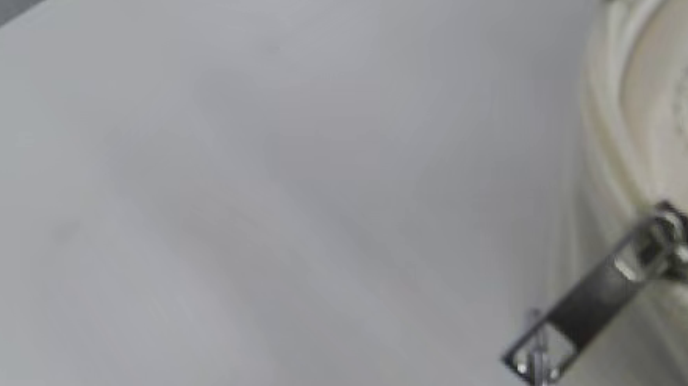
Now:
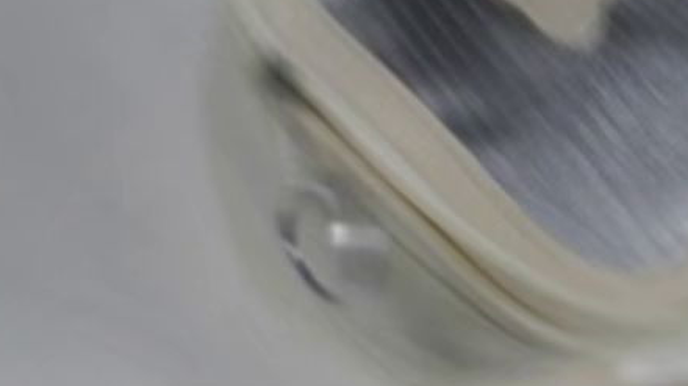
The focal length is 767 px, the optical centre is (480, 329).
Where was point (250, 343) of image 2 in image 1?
out of view
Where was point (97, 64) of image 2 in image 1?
[372, 286]
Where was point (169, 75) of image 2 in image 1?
[448, 280]
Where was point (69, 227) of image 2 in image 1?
out of view
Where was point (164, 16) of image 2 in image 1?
[427, 212]
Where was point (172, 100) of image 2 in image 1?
[458, 309]
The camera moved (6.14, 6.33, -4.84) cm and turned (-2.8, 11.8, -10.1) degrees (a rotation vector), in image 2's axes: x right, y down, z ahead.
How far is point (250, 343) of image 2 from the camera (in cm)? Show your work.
In image 1: out of view, so can't triangulate
Depth ~ 27.2 cm
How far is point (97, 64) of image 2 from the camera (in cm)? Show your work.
In image 1: (372, 286)
Lens distortion: small
Corrected for the turn = (372, 286) rotated by (2.8, -11.8, 10.1) degrees = (217, 211)
Parallax in y = 211 - 64 = 147 px
Pixels from centre = 211 - 329 = -118 px
Depth = (focal length * move down - pixels from centre * move ahead) / parallax = (767 * 6.33 - (-118) * (-4.84)) / 147 = (4855.11 - 571.12) / 147 = 4283.99 / 147 = 29.1 cm
